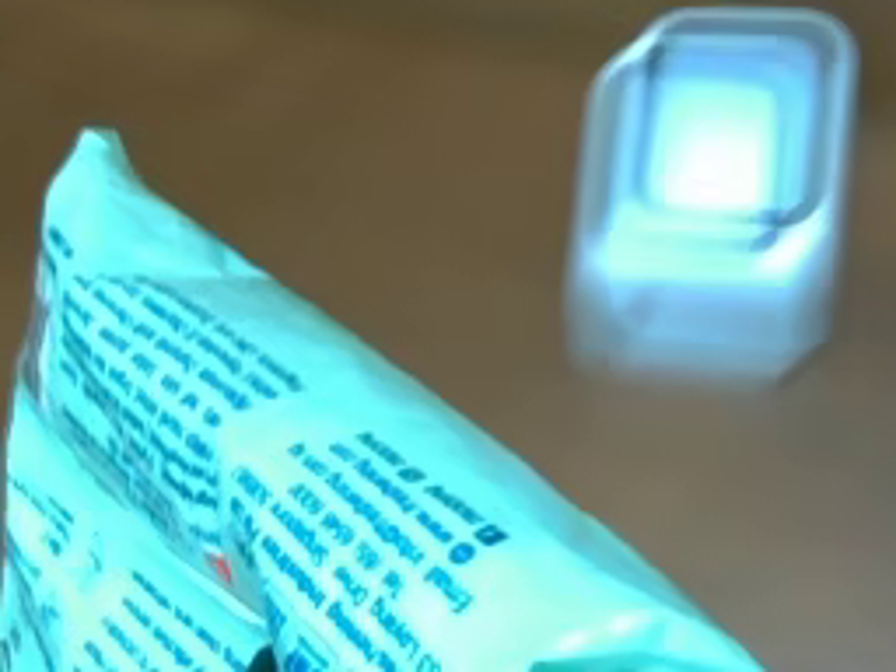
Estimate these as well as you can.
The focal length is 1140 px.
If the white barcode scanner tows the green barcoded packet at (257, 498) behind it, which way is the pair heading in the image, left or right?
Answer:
right
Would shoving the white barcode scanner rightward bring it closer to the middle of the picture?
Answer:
no
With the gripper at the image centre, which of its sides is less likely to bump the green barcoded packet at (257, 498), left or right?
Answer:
right
